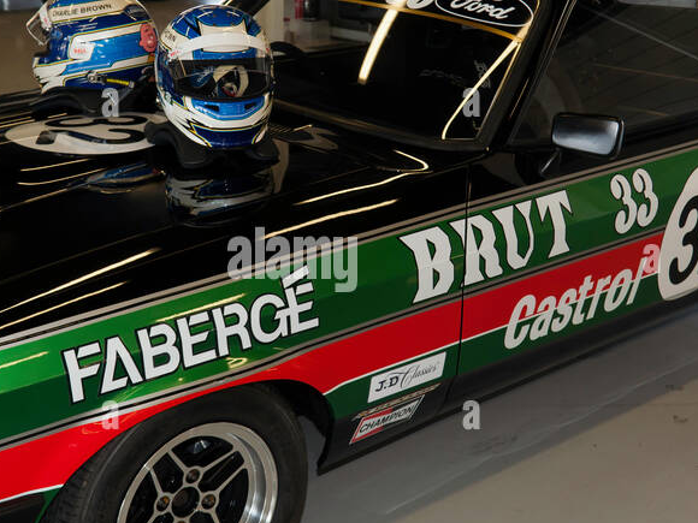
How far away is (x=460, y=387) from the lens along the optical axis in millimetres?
2639

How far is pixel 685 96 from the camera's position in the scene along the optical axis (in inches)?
122

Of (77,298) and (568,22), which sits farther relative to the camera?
(568,22)

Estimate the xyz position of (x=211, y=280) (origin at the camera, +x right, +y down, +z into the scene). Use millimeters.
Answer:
(-284, 41, 2066)

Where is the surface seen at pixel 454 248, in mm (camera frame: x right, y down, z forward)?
(251, -30, 2457)

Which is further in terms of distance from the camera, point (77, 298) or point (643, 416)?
point (643, 416)

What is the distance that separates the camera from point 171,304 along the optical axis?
6.56ft

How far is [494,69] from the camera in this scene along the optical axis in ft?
8.90

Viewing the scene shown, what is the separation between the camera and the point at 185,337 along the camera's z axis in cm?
200

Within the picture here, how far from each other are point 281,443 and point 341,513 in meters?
0.58

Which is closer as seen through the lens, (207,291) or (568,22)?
(207,291)

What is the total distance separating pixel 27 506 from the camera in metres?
1.88

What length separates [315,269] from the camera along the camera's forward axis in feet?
7.23

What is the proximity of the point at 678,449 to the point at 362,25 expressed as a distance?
161cm

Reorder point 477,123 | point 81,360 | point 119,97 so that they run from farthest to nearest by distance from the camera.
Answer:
point 119,97
point 477,123
point 81,360

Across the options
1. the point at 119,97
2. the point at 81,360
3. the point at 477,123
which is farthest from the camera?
the point at 119,97

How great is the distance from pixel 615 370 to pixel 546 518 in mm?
974

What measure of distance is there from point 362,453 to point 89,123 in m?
1.25

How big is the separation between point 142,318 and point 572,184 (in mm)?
1276

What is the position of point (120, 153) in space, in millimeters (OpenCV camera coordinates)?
(-594, -280, 2617)

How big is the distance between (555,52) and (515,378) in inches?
34.6

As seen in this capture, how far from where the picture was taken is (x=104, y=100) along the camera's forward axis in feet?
10.1

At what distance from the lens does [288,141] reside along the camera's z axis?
2733 millimetres
